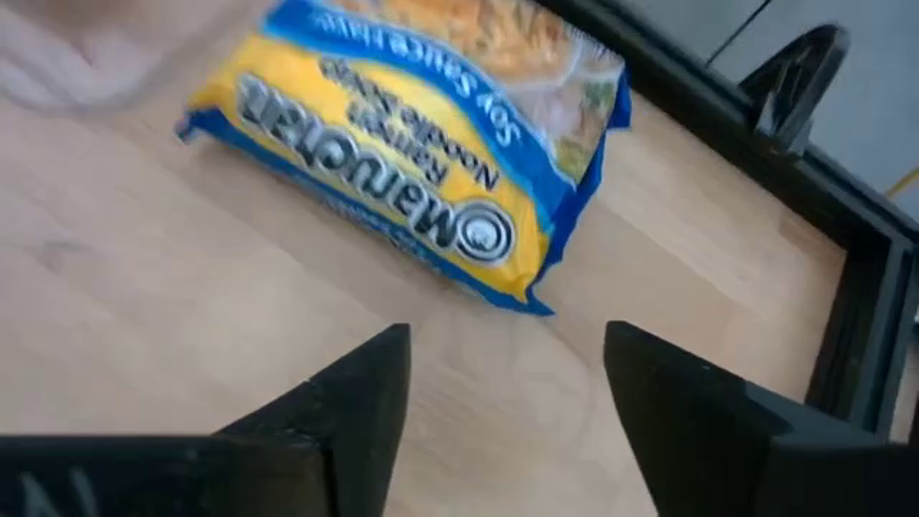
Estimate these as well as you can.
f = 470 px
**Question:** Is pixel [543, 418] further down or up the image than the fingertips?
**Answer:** Down.

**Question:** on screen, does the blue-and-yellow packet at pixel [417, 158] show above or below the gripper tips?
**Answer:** Above.

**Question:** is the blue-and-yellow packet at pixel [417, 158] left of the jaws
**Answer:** Yes.

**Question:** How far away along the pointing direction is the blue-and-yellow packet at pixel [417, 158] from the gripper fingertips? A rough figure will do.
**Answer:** 5 cm.

